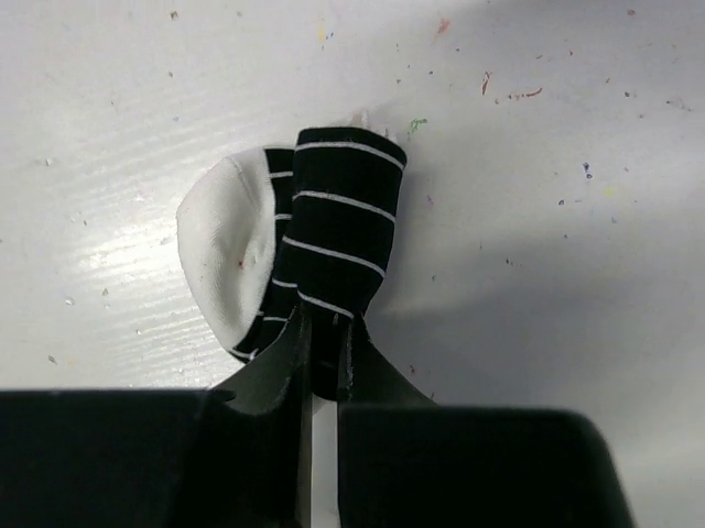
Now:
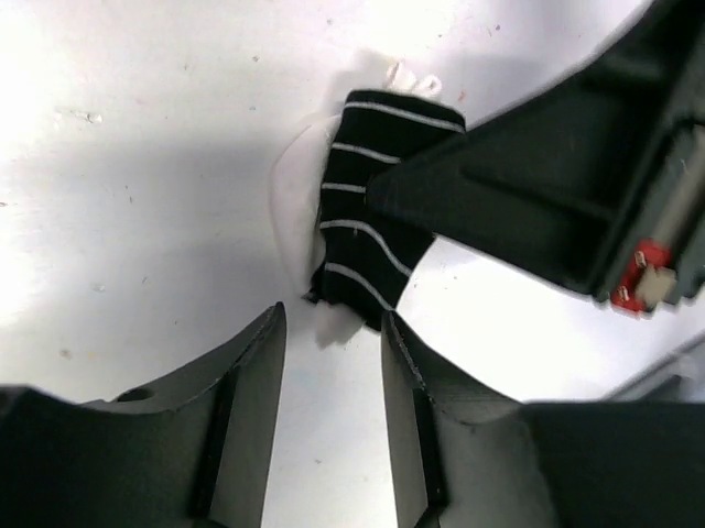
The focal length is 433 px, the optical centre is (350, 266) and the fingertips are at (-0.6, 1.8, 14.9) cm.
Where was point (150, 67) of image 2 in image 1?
[82, 111]
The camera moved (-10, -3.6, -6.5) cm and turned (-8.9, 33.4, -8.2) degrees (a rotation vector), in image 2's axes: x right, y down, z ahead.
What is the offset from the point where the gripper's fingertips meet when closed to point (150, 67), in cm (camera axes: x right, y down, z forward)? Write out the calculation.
Match in image 1: (82, 111)
Lens distortion: small
With the camera's turn undone = (82, 111) rotated by (8.9, -33.4, 8.2) degrees = (-614, -315)
Parallax in x = -614 − 150 = -764 px
Pixels from centre = -614 − 350 = -964 px
Depth = (focal length × move right − pixels from centre × move ahead) / parallax = (433 × (-10) − (-964) × (-6.5)) / (-764) = (-4330 − 6266) / (-764) = -10596 / (-764) = 13.9 cm
Right of the camera = (x − centre x) × depth / focal length = (150 − 350) × 13.9 / 433 = -6.4 cm
Down from the camera = (y − centre y) × depth / focal length = (67 − 266) × 13.9 / 433 = -6.4 cm
Offset = (right, down, depth) − fingertips = (-6.4, -6.4, 13.9) − (-0.6, 1.8, 14.9) = (-5.8, -8.2, -1.0) cm
Would the fingertips close on that exact spot? no
